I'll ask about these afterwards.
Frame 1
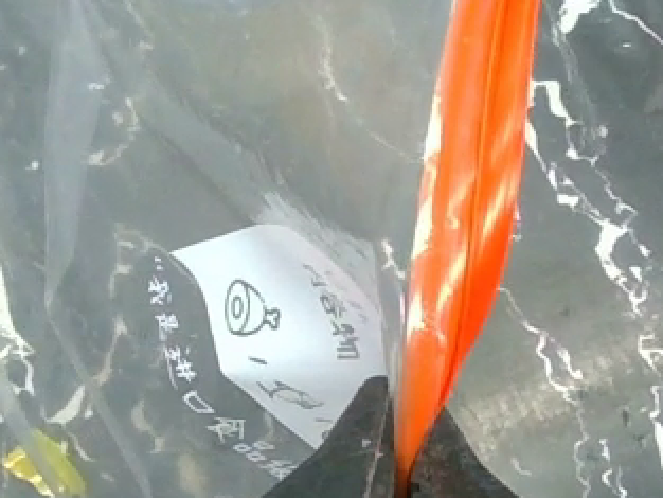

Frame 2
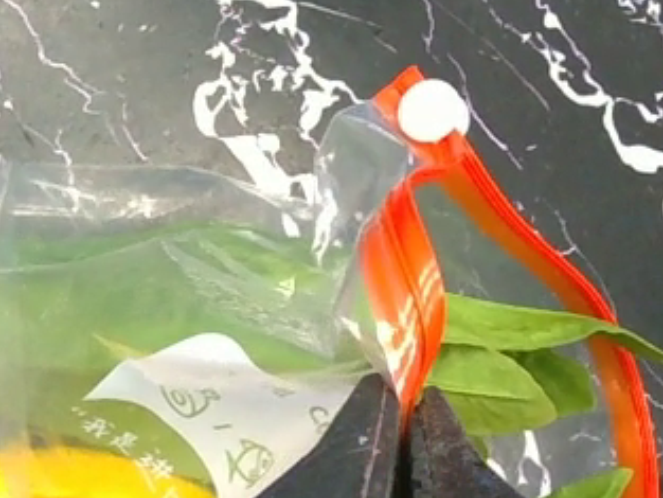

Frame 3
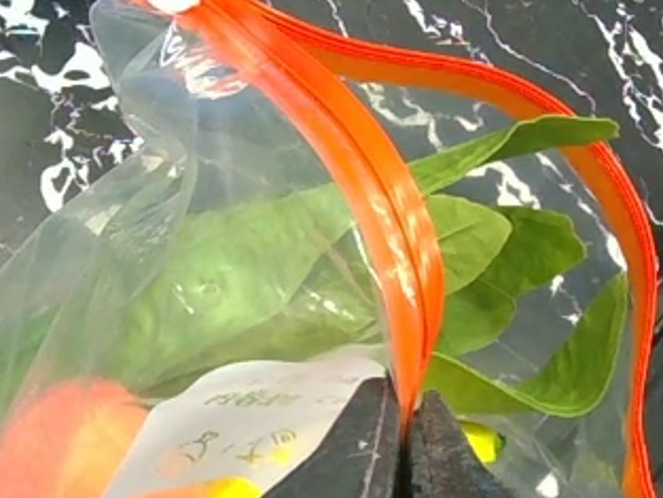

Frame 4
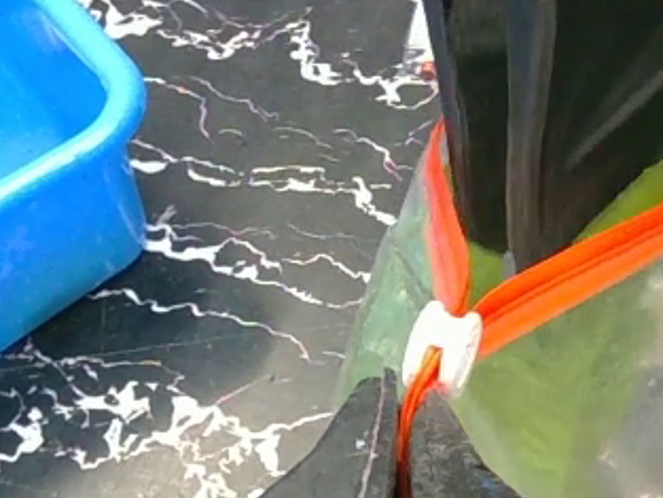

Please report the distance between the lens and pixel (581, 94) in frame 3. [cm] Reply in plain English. 46.0 cm or so.
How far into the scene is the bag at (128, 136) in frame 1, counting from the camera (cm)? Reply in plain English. I'd say 32.1 cm.
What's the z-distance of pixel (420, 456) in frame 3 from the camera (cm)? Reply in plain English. 11.1 cm.
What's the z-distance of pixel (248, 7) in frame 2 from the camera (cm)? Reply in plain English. Roughly 34.9 cm.
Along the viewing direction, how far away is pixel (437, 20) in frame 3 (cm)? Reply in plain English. Approximately 44.6 cm.
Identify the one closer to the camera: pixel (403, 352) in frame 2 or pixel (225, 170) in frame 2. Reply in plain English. I'd say pixel (403, 352) in frame 2.
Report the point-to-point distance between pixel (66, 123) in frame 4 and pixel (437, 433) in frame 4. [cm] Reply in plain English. Close to 49.7 cm.
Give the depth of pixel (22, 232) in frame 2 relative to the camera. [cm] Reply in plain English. It's 30.6 cm away.
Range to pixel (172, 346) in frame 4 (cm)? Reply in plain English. Maybe 50.8 cm.
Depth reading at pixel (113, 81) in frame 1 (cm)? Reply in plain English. 32.2 cm.
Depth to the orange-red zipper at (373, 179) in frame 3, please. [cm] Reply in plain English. 13.8 cm.
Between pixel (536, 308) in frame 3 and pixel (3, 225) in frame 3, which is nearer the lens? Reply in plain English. It looks like pixel (3, 225) in frame 3 is nearer.
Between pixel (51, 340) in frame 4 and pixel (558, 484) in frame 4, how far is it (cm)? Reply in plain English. Best guess: 37.1 cm.
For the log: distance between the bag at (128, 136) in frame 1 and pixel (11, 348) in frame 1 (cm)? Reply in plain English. They're about 8.1 cm apart.
